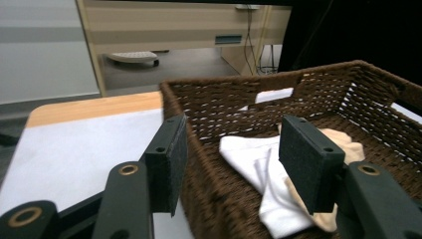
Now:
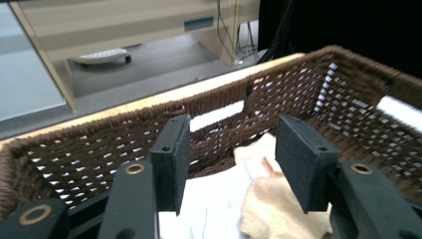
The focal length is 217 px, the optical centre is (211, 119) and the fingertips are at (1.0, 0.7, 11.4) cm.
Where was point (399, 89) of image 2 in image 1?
[409, 92]
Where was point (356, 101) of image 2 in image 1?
[374, 102]
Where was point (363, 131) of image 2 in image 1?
[377, 126]
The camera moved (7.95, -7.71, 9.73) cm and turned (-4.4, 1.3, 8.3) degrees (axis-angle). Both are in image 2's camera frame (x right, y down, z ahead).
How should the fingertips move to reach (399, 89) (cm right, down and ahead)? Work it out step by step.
Same point in image 1: (409, 92)
Lens distortion: small
Without the rotation = (409, 92) rotated by (4.4, -1.3, -8.3) degrees = (396, 48)
Disparity in y = 48 - 89 = -41 px
Pixels from centre = 48 - 119 = -71 px
Depth = (focal length * move down - pixels from centre * move ahead) / disparity = (217 * (-7.71) - (-71) * 9.73) / (-41) = (-1673.07 - (-690.83)) / (-41) = -982.24 / (-41) = 24.0 cm
Right of the camera ~ 21.1 cm
Down from the camera ~ -3.4 cm
Offset = (right, down, depth) - fingertips = (21.1, -3.4, 24.0) - (1.0, 0.7, 11.4) = (20.1, -4.1, 12.6) cm
Is that point where the fingertips would close? no
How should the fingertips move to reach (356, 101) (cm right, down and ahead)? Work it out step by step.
Same point in image 1: (374, 102)
Lens distortion: small
Without the rotation = (374, 102) rotated by (4.4, -1.3, -8.3) degrees = (363, 63)
Disparity in y = 63 - 101 = -38 px
Pixels from centre = 63 - 119 = -56 px
Depth = (focal length * move down - pixels from centre * move ahead) / disparity = (217 * (-7.71) - (-56) * 9.73) / (-38) = (-1673.07 - (-544.88)) / (-38) = -1128.19 / (-38) = 29.7 cm
Right of the camera ~ 20.1 cm
Down from the camera ~ -2.6 cm
Offset = (right, down, depth) - fingertips = (20.1, -2.6, 29.7) - (1.0, 0.7, 11.4) = (19.1, -3.3, 18.3) cm
Is that point where the fingertips would close? no
